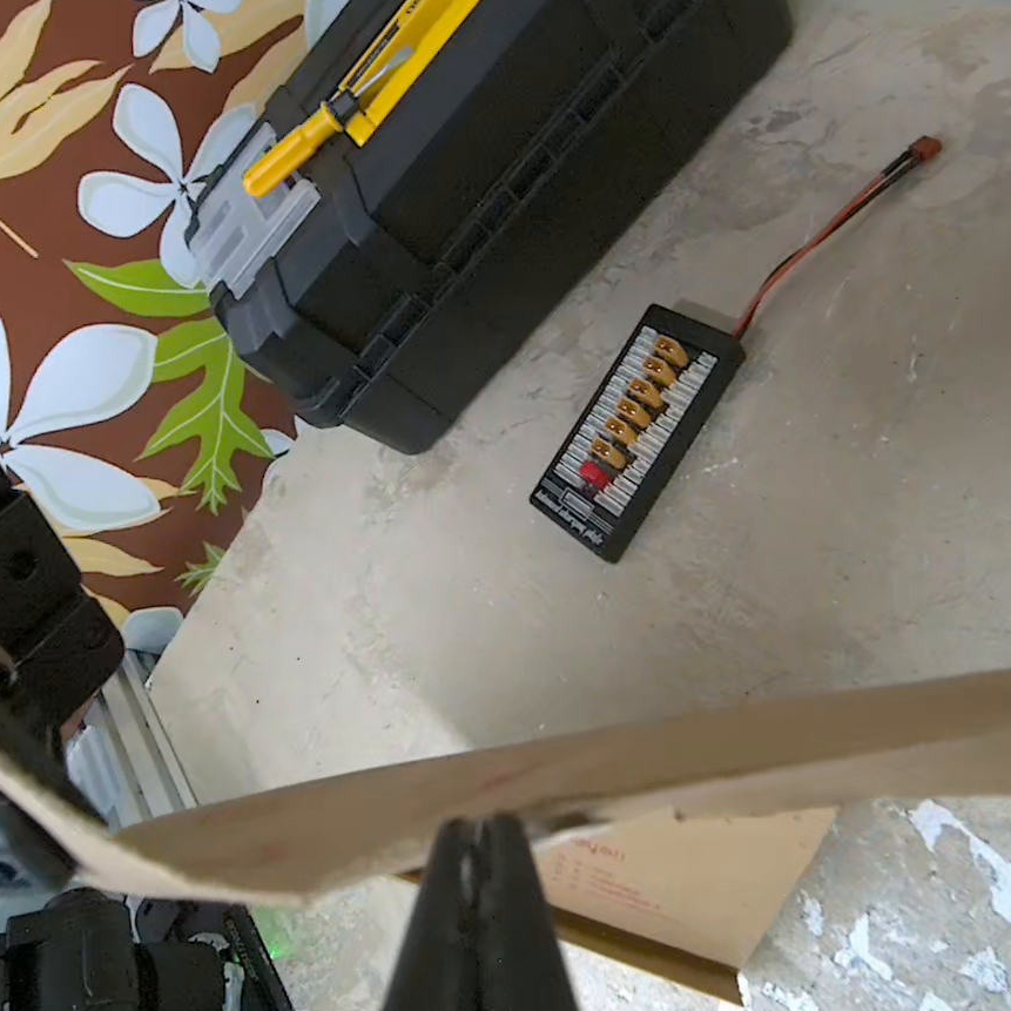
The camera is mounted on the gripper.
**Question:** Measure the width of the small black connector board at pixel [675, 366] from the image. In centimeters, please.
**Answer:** 6.7

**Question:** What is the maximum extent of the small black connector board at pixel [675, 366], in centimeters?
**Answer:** 14.1

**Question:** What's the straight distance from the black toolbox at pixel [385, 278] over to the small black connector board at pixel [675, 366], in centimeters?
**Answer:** 18.3

